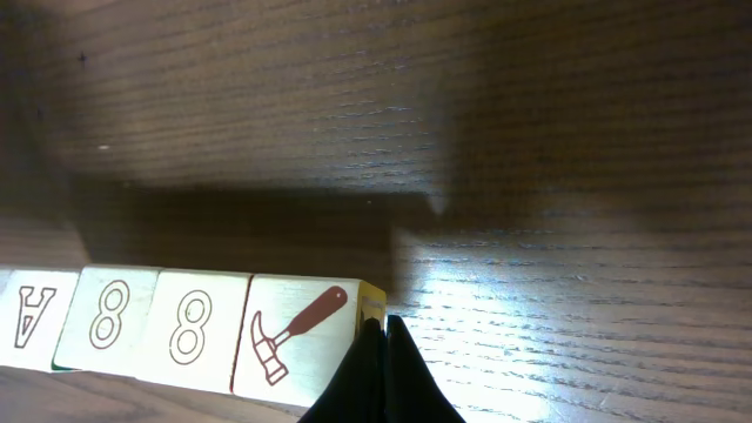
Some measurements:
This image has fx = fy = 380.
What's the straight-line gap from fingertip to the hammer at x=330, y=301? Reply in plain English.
Measured from the fingertips, the hammer at x=330, y=301 is 1.6 cm away.

